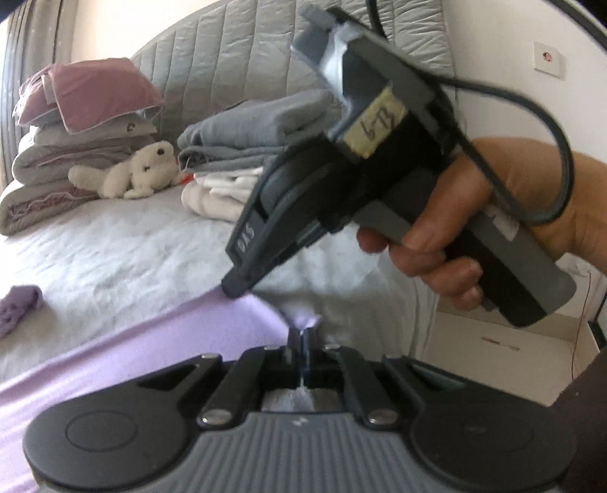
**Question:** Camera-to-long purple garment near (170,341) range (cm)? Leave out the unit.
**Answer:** 16.9

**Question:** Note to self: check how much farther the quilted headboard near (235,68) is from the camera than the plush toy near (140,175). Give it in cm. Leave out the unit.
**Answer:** 11.0

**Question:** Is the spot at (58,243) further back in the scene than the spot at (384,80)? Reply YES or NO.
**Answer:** YES.

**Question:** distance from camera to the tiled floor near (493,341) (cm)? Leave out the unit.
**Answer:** 69.0

